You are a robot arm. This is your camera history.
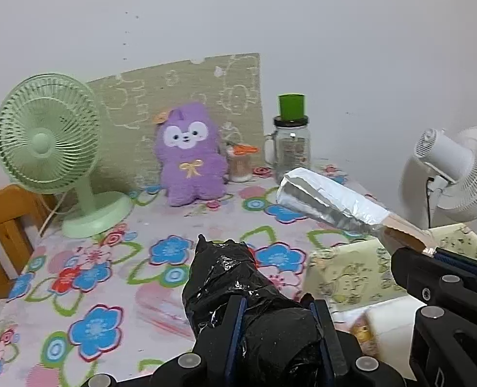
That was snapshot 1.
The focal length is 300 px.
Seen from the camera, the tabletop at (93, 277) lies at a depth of 0.419 meters.
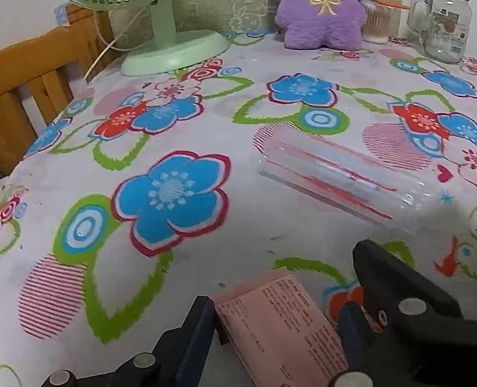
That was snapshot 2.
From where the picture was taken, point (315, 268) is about 0.142 meters away.
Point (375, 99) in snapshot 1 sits 0.718 meters from the camera.
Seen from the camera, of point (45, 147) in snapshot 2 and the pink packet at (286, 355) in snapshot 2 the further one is point (45, 147) in snapshot 2.
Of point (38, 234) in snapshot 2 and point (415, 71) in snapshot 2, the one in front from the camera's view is point (38, 234) in snapshot 2.
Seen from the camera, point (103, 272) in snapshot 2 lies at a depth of 0.156 meters.
